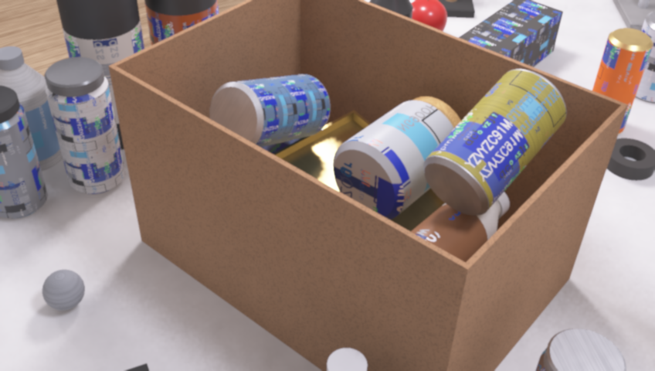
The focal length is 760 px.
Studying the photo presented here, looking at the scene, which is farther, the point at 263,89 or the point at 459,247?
the point at 263,89

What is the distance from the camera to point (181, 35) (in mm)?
731

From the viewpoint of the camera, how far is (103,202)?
34.30 inches

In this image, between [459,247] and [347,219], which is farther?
[459,247]

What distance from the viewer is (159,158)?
2.314 feet

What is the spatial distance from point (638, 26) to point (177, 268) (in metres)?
0.844

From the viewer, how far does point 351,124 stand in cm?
84.3

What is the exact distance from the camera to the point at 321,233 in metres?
0.591

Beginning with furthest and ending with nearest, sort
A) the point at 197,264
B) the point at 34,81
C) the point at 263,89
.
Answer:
the point at 34,81
the point at 197,264
the point at 263,89

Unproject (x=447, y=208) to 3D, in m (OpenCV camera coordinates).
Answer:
(0.104, 0.020, 0.656)

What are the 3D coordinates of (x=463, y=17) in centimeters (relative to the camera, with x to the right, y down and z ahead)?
(22.2, -27.4, 123.3)

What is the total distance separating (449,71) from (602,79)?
0.965 ft

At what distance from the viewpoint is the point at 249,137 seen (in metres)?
0.707

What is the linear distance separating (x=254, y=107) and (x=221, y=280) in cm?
17.6

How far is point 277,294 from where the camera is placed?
684 millimetres

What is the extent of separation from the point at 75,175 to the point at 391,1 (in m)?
0.475

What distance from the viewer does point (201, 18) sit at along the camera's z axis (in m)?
0.908

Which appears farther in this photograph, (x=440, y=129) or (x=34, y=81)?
(x=34, y=81)

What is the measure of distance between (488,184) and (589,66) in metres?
0.616

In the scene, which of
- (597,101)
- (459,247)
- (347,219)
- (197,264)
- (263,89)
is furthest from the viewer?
(197,264)

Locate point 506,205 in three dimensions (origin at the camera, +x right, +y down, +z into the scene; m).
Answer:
(0.165, 0.019, 0.696)

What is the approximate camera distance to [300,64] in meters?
0.903

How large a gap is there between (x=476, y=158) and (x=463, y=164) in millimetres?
13
